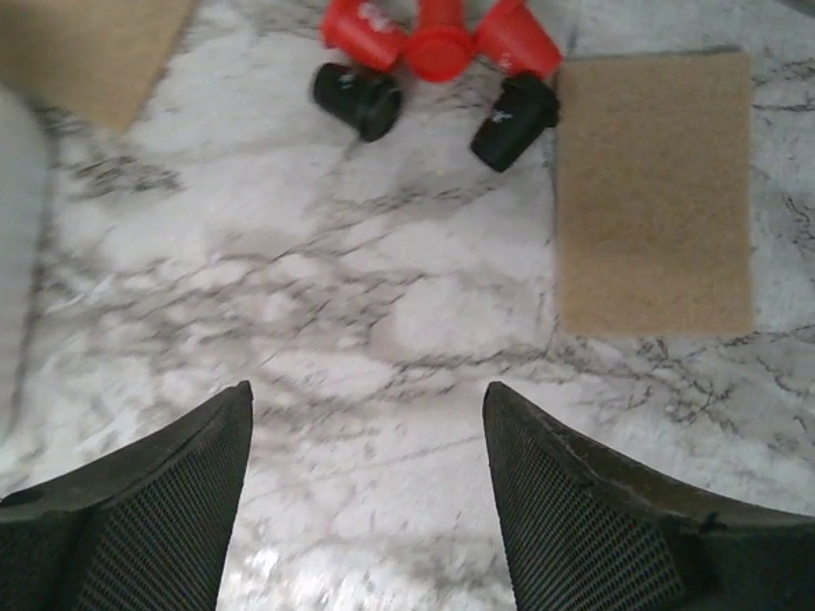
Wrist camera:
- If a hook dragged the white basket at pixel <6, 192> horizontally until it reached the nearer side edge of the picture, would it move right or left?
- left
- In photo terms, if a rope tied to the white basket at pixel <6, 192> is pulled rightwards, does the white basket at pixel <6, 192> move away from the centre or toward the centre?
- toward the centre
